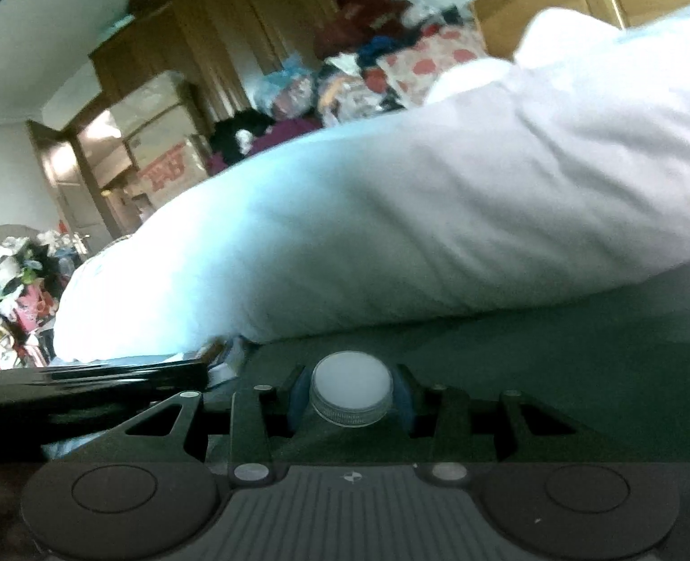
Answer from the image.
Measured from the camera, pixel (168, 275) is 39.6 centimetres away.
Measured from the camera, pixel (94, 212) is 221.6 centimetres away.
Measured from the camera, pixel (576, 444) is 5.4 centimetres away.
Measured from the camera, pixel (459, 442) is 6.4 centimetres away.
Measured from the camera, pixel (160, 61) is 159.2 centimetres away.
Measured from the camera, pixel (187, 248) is 38.1 centimetres away.
